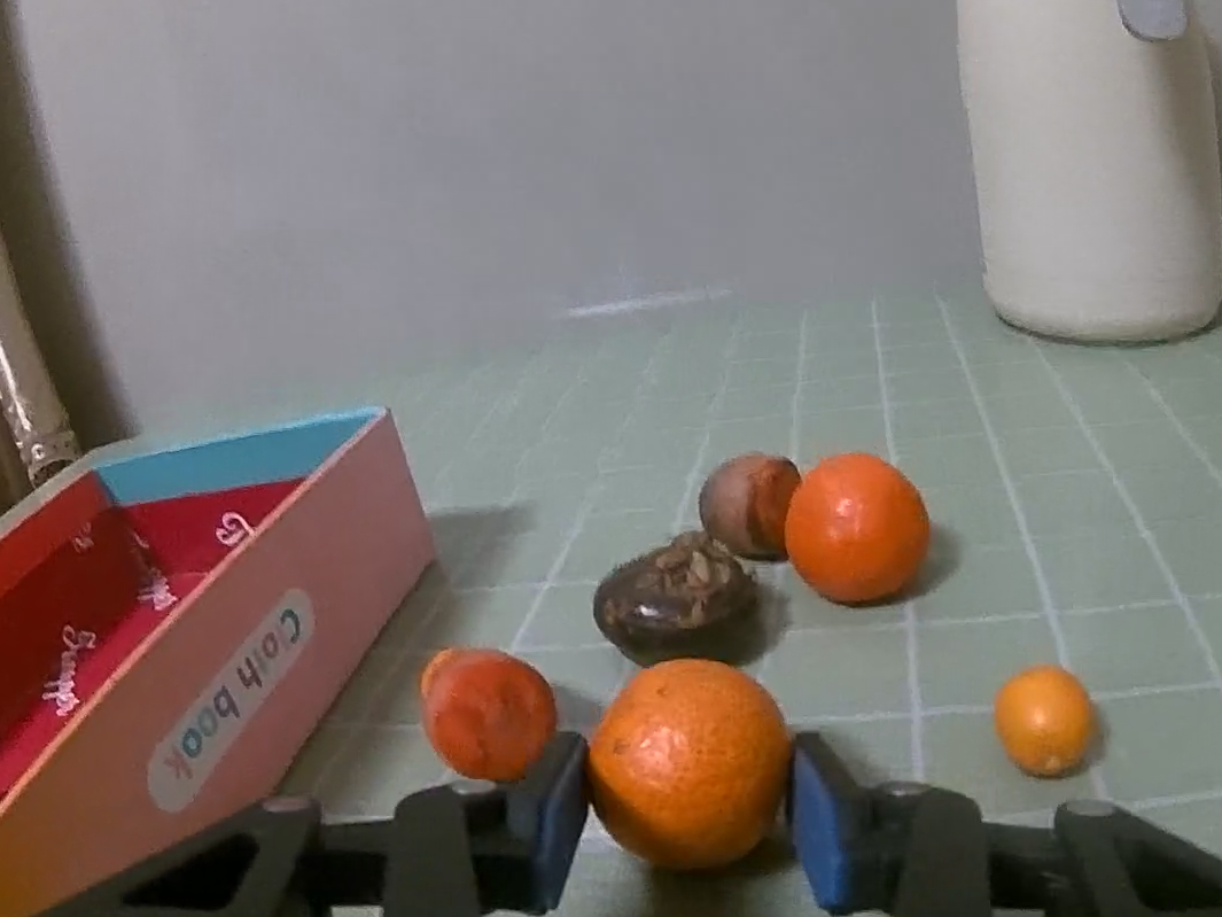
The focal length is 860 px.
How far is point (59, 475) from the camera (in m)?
0.566
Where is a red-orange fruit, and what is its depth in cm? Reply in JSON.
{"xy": [487, 712], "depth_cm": 18.2}
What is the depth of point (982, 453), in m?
0.288
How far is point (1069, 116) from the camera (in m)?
0.306
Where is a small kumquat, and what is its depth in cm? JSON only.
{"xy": [1044, 721], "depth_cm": 15.2}
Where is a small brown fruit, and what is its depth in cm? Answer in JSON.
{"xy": [749, 506], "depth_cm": 24.1}
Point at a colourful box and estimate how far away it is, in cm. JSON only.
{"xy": [251, 675], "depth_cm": 19.4}
